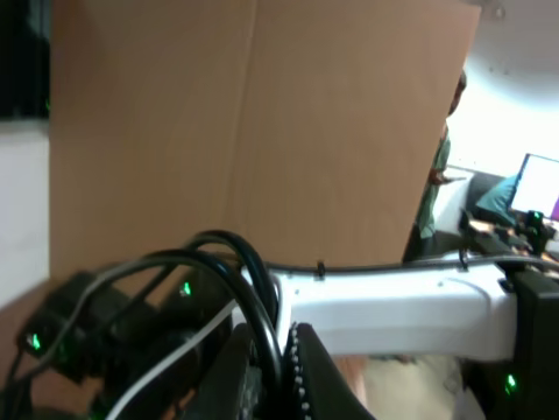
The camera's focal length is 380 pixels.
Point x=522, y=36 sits 308 centimeters from the camera.
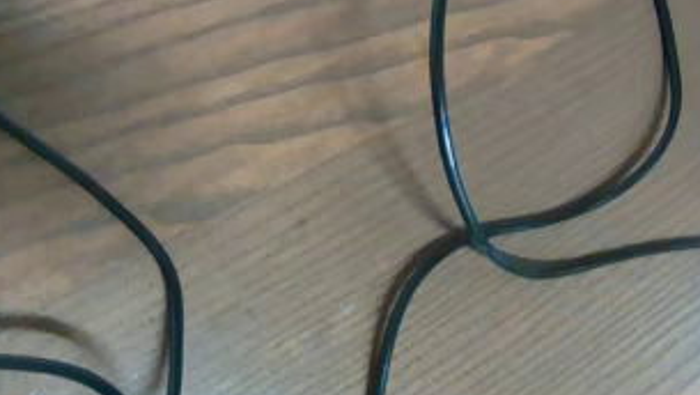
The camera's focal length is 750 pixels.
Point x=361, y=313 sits 28 centimeters from the camera.
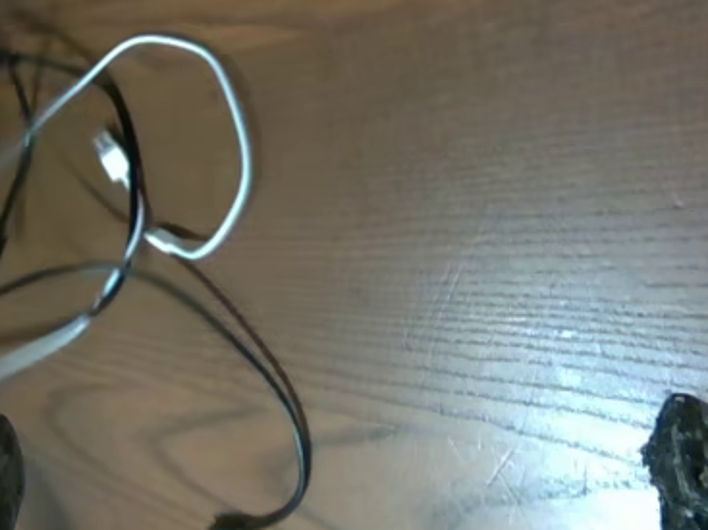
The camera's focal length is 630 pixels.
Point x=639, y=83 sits 21 centimeters from the camera.
